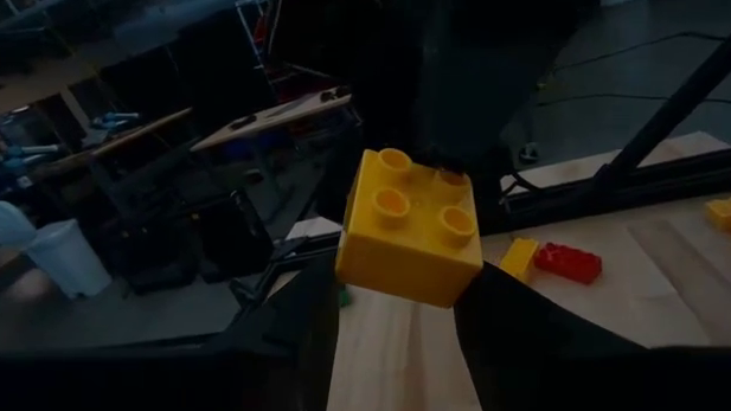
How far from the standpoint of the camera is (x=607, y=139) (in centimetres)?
257.3

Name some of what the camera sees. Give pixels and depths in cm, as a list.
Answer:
- block [410,228]: 8.6 cm

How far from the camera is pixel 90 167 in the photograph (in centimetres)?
289.0

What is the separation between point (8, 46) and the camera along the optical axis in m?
3.84

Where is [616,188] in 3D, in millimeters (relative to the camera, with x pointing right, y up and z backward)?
(353, 23, -532)

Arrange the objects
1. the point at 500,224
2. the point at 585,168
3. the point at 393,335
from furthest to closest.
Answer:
the point at 585,168
the point at 500,224
the point at 393,335

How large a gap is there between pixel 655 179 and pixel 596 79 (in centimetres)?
370.2

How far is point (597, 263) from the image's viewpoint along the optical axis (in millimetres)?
425

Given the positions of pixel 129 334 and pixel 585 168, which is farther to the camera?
pixel 129 334

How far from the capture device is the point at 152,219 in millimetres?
2535

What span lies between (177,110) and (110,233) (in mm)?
1608

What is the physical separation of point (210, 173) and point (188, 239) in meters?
1.19

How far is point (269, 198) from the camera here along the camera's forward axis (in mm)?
3451

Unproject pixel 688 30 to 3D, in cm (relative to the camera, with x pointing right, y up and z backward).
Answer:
(316.6, 171.6, -369.3)

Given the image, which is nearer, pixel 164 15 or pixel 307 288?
pixel 307 288

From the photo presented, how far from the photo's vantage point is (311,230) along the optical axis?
2.502 ft

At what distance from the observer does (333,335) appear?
0.290ft

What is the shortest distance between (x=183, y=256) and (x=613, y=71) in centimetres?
408.4
